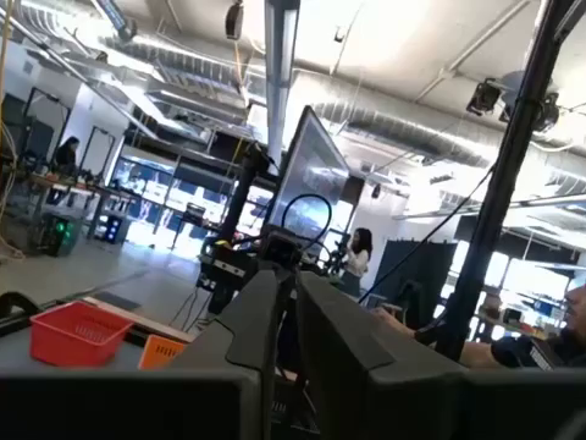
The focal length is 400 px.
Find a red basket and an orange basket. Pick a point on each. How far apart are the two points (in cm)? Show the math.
Red basket: pixel (77, 346), depth ≈ 56.9 cm
Orange basket: pixel (164, 348), depth ≈ 64.0 cm
Difference in the image plane ≈ 11.4 cm
Depth difference = 64.0 − 56.9 = 7.1 cm
Total distance = √(difference in the image plane² + depth difference²) = √(11.4² + 7.1²) = 13.4 cm
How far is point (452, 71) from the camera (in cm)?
314.2
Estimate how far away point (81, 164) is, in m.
4.92
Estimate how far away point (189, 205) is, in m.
5.09
